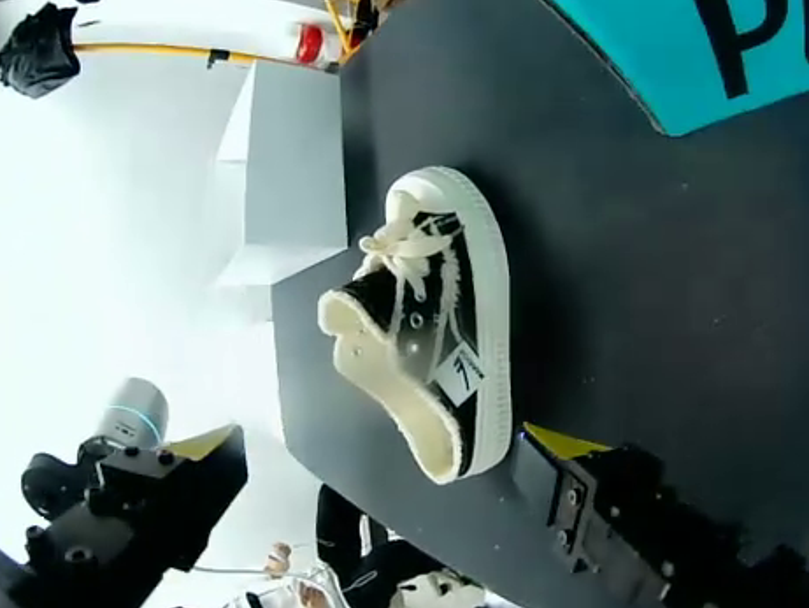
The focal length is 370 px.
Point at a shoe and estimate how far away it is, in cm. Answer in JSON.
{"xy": [434, 332], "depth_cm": 24.5}
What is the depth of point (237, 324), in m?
1.547
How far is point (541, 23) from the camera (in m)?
0.213
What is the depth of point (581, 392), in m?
0.216
